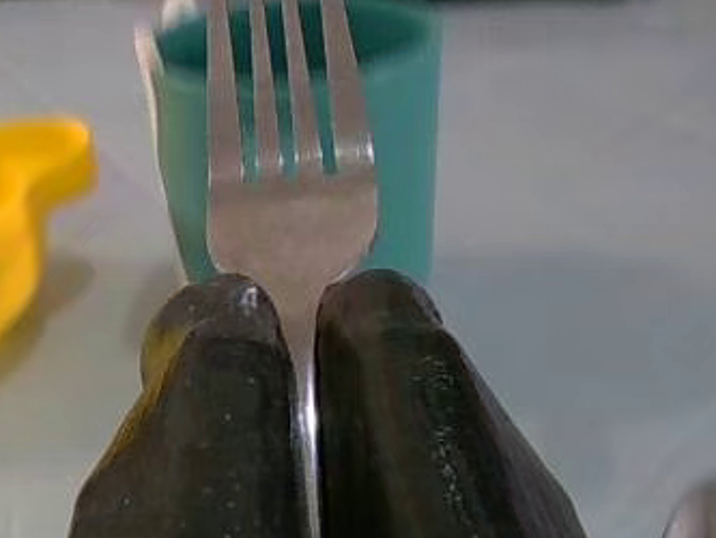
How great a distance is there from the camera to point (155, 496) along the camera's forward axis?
0.198ft

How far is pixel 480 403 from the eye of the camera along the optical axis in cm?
7.1

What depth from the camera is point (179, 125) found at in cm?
21.0

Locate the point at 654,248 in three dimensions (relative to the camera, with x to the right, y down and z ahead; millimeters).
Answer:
(102, -7, 319)

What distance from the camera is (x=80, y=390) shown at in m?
0.257

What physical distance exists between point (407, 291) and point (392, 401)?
1.02 inches

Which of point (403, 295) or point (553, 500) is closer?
point (553, 500)

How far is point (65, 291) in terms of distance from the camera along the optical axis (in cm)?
30.4

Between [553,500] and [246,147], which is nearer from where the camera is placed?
[553,500]

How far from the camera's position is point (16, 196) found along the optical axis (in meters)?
0.242

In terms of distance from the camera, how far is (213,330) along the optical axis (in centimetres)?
8.1

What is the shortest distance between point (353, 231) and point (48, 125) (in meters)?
0.205

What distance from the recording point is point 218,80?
136mm

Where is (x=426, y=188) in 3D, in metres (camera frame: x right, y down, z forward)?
(0.017, -0.021, 0.231)

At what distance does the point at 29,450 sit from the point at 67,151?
9.7 centimetres

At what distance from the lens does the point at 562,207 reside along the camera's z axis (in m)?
0.345

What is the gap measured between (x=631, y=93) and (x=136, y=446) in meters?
0.409

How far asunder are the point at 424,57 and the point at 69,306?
0.159 m

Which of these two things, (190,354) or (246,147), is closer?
(190,354)

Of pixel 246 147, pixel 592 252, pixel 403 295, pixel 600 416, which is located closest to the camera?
pixel 403 295

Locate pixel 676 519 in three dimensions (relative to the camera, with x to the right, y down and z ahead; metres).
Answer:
(0.067, 0.053, 0.197)

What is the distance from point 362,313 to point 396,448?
0.023m

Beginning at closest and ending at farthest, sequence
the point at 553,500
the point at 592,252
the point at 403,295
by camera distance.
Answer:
the point at 553,500
the point at 403,295
the point at 592,252
